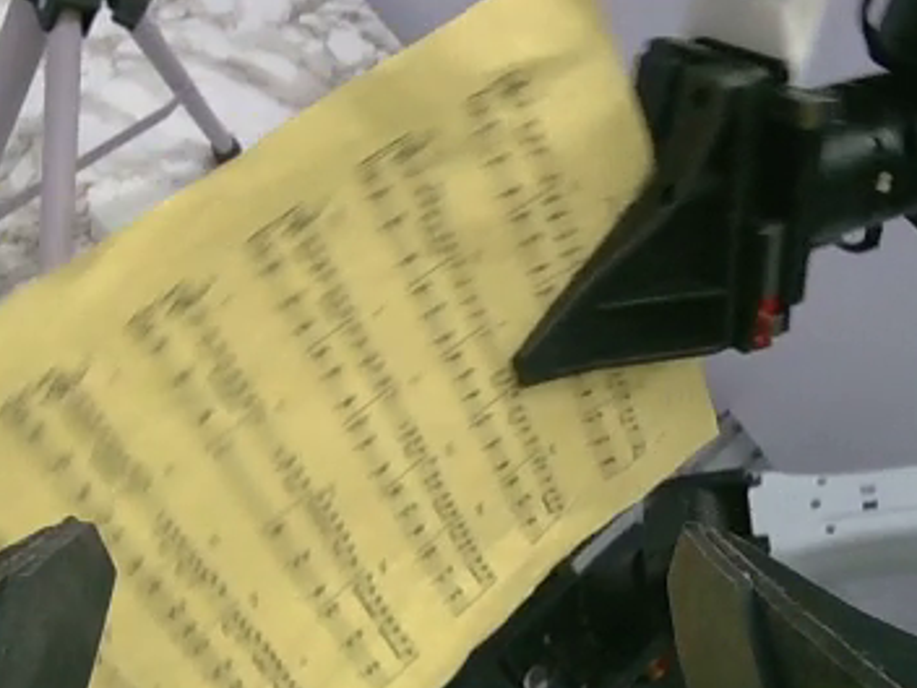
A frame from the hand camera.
With respect to the yellow sheet-music page at 259,384, the tripod leg at 63,69 is positioned to the left in the frame.
the on-screen vertical direction for getting the tripod leg at 63,69 to the yellow sheet-music page at 259,384 is down
